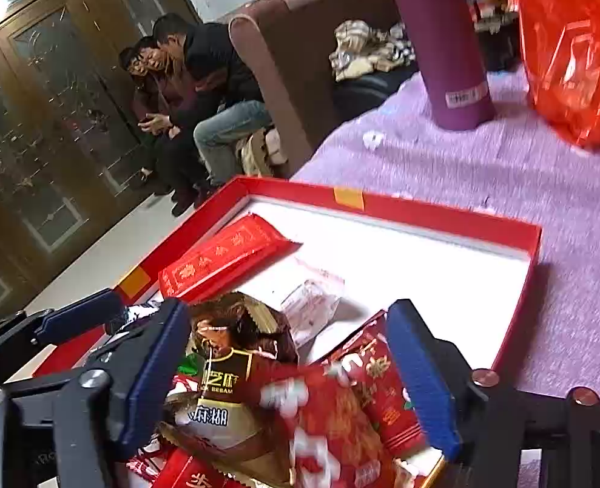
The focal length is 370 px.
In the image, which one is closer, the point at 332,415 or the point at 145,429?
the point at 145,429

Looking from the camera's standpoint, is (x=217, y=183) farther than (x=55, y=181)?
No

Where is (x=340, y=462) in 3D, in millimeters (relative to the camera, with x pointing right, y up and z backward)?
(14, -72, -107)

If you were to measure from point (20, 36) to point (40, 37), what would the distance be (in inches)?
7.19

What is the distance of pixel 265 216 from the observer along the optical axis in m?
0.319

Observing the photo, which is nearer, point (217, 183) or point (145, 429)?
point (145, 429)

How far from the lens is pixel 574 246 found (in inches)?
7.02

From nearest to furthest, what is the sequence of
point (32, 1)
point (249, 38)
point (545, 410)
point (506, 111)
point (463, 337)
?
point (545, 410), point (463, 337), point (506, 111), point (249, 38), point (32, 1)

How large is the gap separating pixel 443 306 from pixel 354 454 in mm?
105

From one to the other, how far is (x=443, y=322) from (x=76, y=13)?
326.3 centimetres

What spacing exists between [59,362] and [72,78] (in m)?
2.933

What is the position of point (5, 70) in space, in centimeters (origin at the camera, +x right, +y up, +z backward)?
(-223.2, 125.3, -194.1)

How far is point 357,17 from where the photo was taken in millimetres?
1306

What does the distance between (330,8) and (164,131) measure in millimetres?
1285

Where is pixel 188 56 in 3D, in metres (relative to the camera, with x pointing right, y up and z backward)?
(-0.505, 0.849, -1.495)

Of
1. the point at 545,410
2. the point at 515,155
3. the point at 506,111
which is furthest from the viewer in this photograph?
the point at 506,111

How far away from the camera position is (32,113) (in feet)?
7.168

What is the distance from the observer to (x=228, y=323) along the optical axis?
0.551 ft

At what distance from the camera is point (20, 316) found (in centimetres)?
18.0

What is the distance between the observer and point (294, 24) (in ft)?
3.799

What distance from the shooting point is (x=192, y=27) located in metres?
1.501

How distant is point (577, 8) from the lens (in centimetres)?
18.8

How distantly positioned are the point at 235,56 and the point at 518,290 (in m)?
1.618
